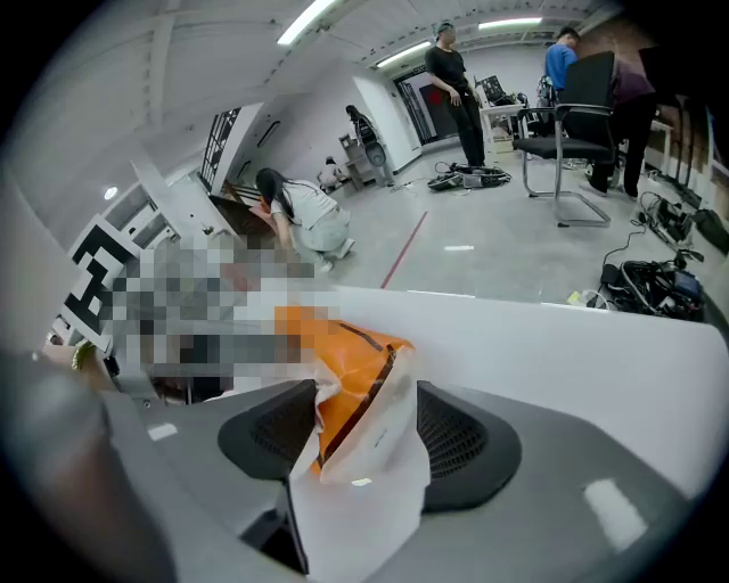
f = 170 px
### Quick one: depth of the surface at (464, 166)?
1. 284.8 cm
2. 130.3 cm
2

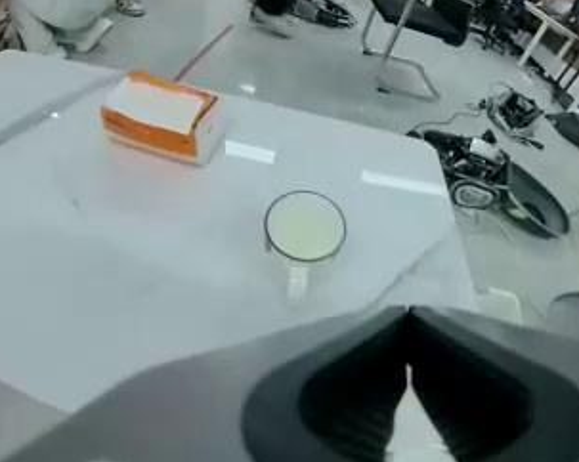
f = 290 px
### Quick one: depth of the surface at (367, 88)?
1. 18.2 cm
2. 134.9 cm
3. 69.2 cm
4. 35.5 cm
2

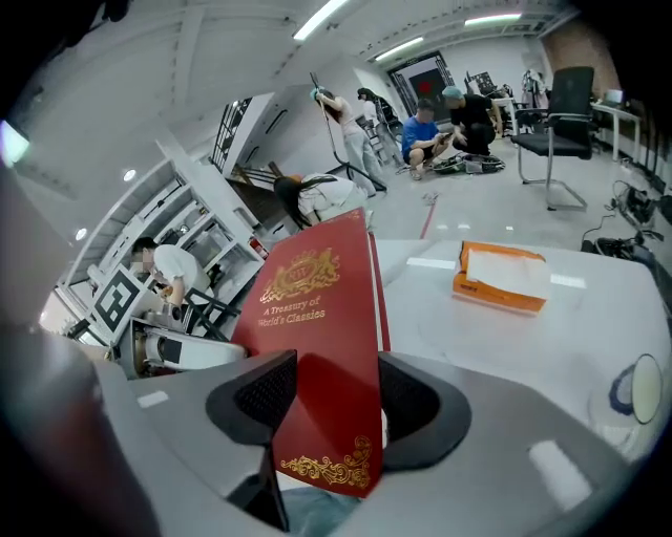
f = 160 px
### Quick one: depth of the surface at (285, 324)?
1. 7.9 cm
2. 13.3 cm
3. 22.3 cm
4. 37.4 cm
2

